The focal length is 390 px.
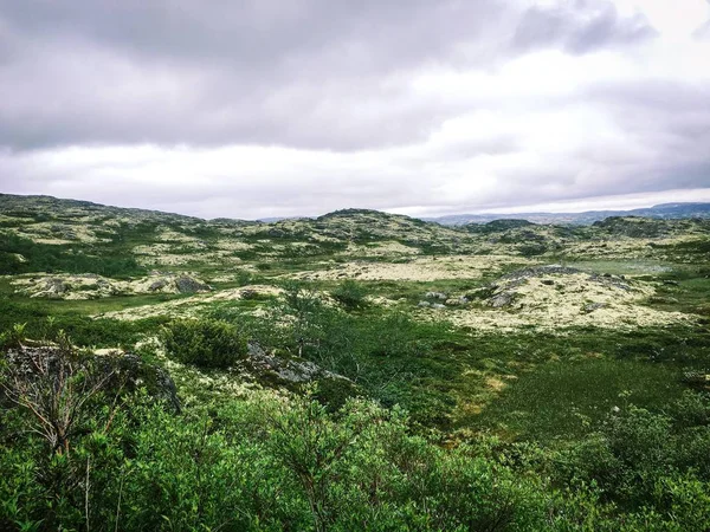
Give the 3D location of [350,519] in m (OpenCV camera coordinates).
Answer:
(-0.09, 5.51, 8.43)

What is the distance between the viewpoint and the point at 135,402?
16375 mm

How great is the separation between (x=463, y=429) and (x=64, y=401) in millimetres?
27541

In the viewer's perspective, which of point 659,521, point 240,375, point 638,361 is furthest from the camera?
point 638,361

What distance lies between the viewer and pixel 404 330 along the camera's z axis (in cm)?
5538

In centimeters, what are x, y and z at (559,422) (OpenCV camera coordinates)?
(1624, 1247, 3088)

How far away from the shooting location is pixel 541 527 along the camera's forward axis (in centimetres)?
1045

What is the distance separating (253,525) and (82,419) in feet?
18.6

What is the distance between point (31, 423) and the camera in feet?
33.1

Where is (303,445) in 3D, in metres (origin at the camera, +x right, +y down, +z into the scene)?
(-1.31, 4.55, 9.85)

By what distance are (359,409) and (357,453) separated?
3.32 meters

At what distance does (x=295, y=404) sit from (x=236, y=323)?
34.9 m

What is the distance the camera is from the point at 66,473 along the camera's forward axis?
25.1 ft

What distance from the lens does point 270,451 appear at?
11.3m

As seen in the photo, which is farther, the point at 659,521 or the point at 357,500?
the point at 659,521

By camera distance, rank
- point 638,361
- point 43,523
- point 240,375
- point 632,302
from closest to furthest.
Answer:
point 43,523 < point 240,375 < point 638,361 < point 632,302

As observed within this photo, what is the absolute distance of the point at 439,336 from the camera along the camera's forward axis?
57500 millimetres

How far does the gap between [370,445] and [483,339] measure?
48.8 m

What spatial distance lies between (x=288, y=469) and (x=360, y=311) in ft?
204

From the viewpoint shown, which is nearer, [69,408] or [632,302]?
[69,408]

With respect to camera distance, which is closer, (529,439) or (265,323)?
(529,439)

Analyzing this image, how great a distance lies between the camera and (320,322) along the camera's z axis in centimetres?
4603

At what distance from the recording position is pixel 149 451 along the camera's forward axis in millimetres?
9852
